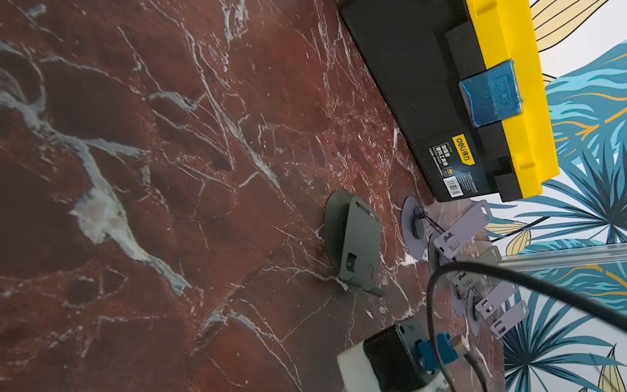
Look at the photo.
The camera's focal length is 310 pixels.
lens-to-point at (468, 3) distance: 31.8 cm
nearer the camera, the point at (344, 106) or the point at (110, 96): The point at (110, 96)
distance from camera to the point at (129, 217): 17.1 cm
